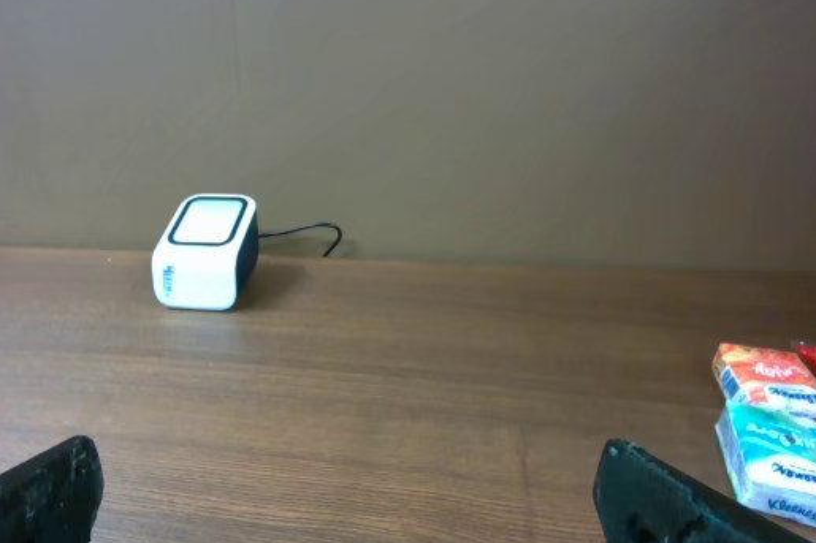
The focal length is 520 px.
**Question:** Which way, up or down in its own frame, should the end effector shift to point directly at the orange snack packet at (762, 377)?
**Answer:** down

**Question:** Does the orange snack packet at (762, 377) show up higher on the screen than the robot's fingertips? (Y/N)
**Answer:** Y.

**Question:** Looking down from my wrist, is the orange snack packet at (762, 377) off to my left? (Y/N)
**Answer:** N.

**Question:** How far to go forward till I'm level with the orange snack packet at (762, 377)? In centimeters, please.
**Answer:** 23.1

